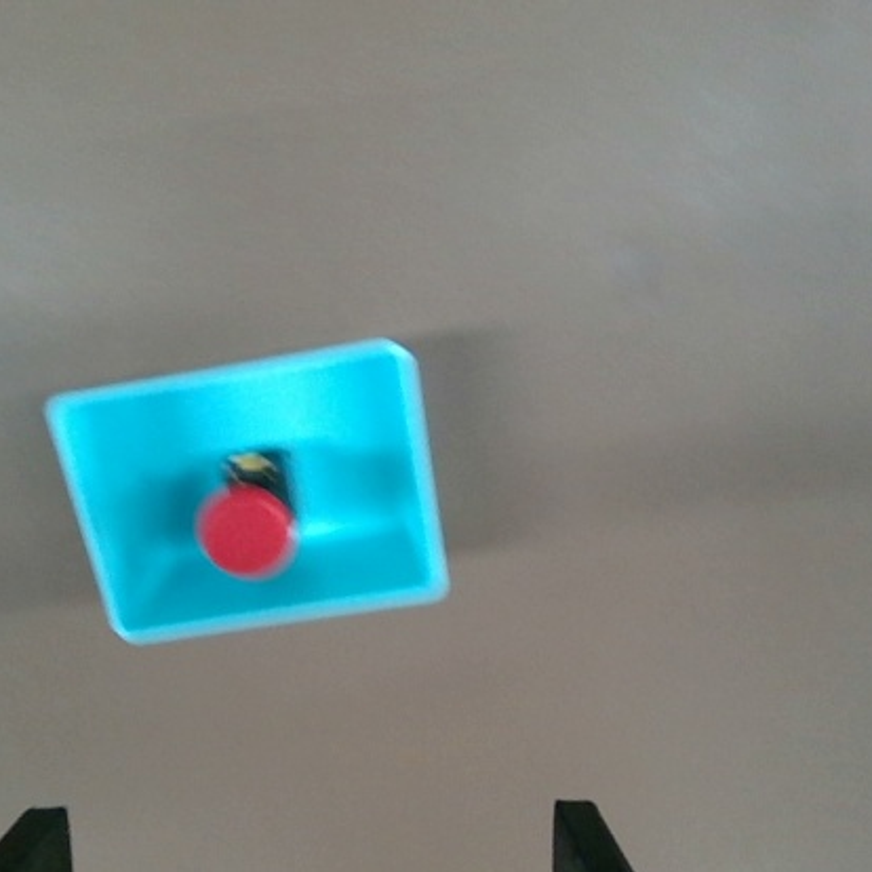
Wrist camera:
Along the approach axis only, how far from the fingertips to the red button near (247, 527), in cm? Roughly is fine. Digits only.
16
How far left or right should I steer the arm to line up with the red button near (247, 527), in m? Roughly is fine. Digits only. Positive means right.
-0.04
